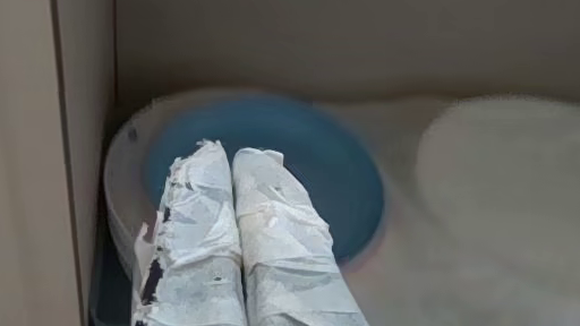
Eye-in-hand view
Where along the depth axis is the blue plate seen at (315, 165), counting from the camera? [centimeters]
65.2 centimeters.

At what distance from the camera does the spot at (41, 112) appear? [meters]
0.345 meters.

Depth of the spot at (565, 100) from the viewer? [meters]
0.867 meters.

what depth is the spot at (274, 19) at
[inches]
30.5 inches.

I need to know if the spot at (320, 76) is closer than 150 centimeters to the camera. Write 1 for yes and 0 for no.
1

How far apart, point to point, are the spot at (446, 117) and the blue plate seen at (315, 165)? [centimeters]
15.6 centimeters.

